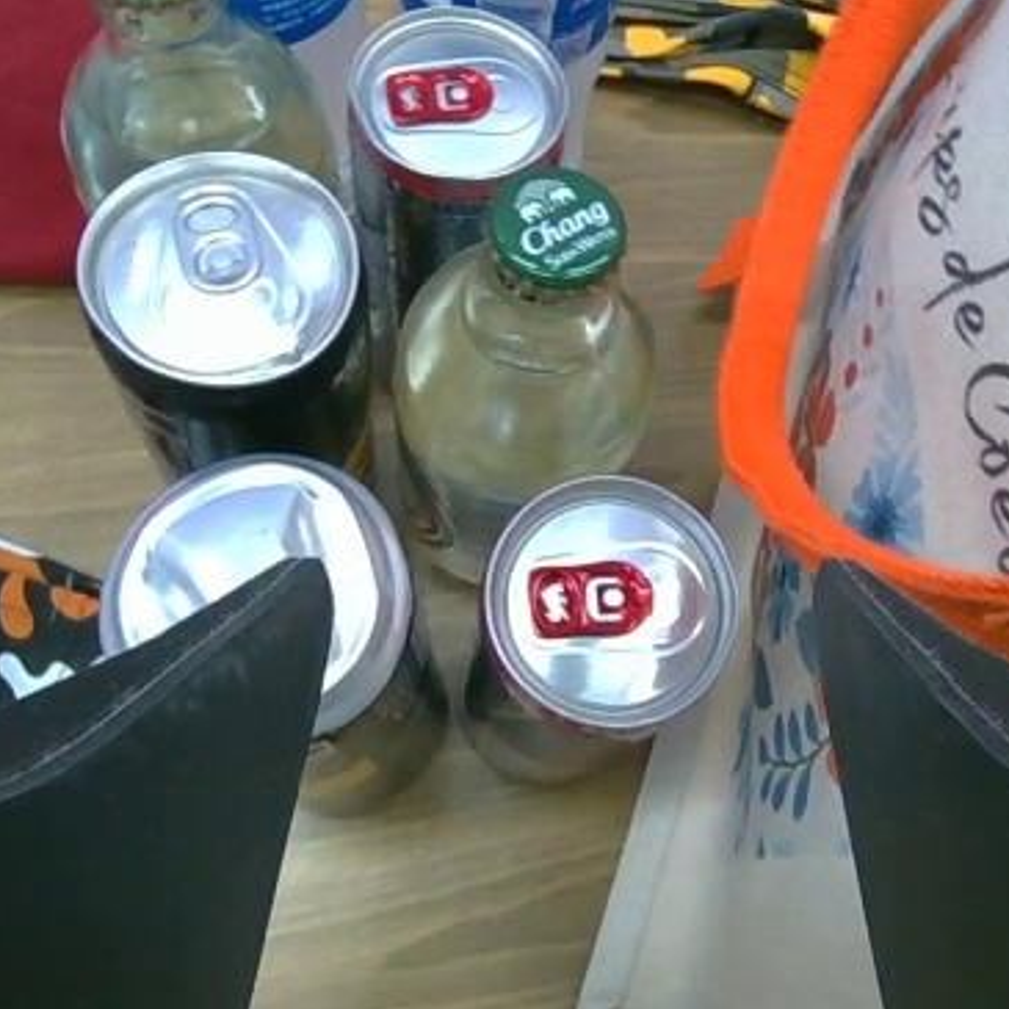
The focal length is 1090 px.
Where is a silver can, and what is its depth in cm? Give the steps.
Pixel: (612, 598)
Edge pixels: (483, 613), (728, 656)
Size in the image = √((728 - 483)² + (656 - 613)²) = 249 px
Actual size ≈ 4.9 cm
Depth = focal length × actual size / size in the image = 1090 × 4.9 / 249 = 21.4 cm
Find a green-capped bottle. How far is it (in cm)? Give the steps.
Pixel: (526, 377)
Edge pixels: (396, 375), (653, 375)
Size in the image = 653 - 396 = 257 px
Actual size ≈ 6.0 cm
Depth = focal length × actual size / size in the image = 1090 × 6.0 / 257 = 25.4 cm
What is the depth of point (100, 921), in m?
0.086
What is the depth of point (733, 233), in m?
0.414
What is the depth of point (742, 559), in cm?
35.1
